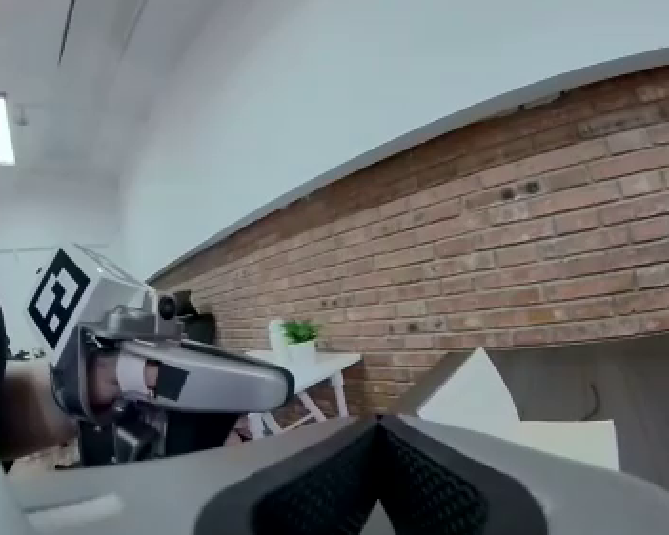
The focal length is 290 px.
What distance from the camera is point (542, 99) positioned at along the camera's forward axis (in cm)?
58.5

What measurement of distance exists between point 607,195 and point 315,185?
3.041 ft

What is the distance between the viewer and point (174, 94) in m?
2.016

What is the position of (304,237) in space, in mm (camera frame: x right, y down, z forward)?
(-133, -132, 1253)

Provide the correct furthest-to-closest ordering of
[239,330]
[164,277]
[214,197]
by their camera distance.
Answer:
[164,277] → [239,330] → [214,197]

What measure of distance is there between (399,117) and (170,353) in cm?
82.2

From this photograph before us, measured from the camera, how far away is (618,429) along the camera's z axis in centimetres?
24.8

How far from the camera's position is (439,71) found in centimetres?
66.5

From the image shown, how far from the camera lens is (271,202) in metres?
1.202

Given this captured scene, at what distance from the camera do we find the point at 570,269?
0.587m

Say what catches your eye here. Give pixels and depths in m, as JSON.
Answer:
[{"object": "notebook", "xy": [574, 442], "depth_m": 0.261}]

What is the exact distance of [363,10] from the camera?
81.3 centimetres

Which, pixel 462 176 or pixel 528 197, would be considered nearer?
pixel 528 197

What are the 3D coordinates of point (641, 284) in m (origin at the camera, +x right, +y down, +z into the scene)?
(0.731, 0.035, 0.463)

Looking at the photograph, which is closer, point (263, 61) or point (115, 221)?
point (263, 61)

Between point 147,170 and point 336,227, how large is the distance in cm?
240.5

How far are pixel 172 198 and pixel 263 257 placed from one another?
3.572ft

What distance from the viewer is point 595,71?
428 millimetres
